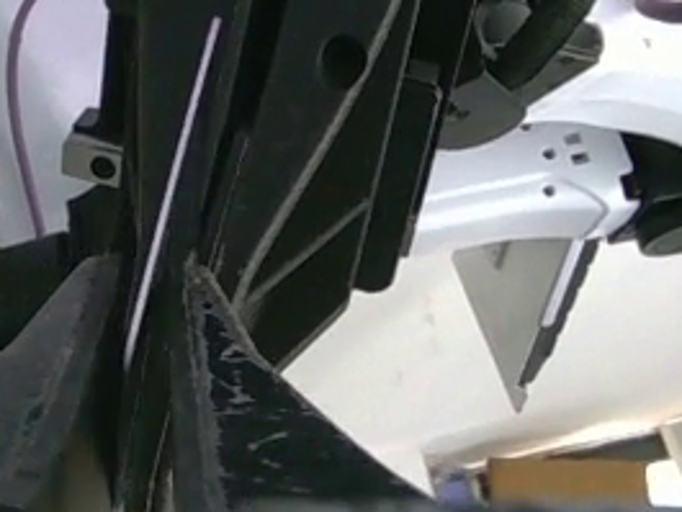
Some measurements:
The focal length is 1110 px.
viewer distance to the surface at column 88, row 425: 8.9 cm.
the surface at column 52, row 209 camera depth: 75.7 cm.
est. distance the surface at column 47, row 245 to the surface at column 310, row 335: 34.7 cm.
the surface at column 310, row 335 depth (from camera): 22.8 cm.
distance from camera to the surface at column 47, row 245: 54.5 cm.
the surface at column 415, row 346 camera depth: 202.8 cm.
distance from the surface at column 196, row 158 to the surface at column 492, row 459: 261.5 cm.
